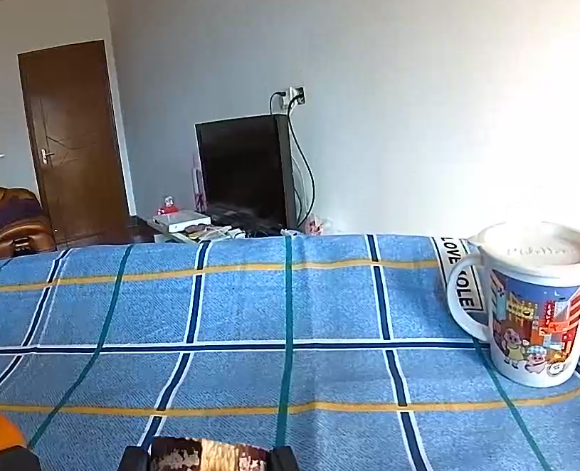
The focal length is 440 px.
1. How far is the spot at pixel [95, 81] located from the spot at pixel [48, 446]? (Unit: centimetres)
455.1 cm
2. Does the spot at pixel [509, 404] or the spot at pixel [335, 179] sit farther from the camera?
The spot at pixel [335, 179]
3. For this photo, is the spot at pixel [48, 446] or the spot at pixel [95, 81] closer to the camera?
The spot at pixel [48, 446]
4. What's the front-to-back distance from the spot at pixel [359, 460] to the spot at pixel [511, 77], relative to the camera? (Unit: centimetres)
74.8 cm
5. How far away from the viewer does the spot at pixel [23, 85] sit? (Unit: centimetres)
359.4 cm
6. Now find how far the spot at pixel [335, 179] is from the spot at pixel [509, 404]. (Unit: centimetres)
142.0 cm
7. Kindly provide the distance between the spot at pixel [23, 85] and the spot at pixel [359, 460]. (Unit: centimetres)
457.3 cm
